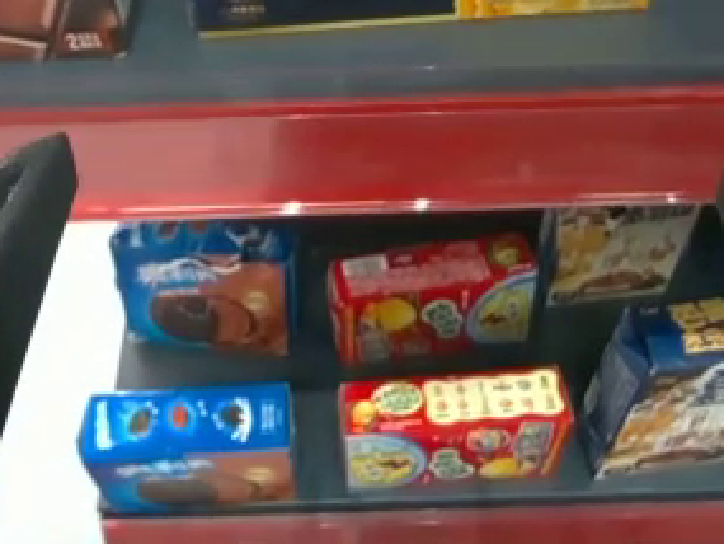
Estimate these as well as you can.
### Need the farther of pixel <6, 90> and pixel <489, 227> from the camera.
pixel <489, 227>

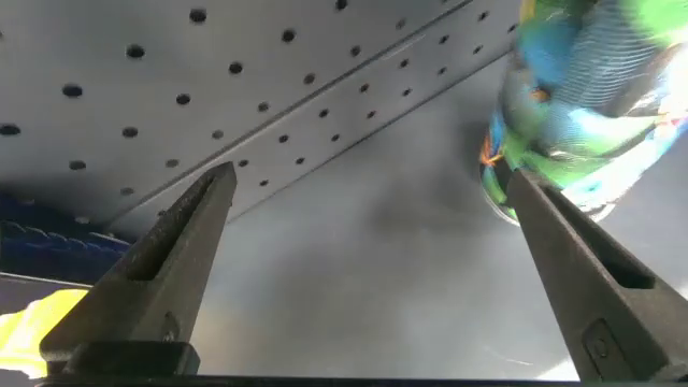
### Need the farther of pixel <108, 203> and pixel <84, 346> from the camera.
pixel <108, 203>

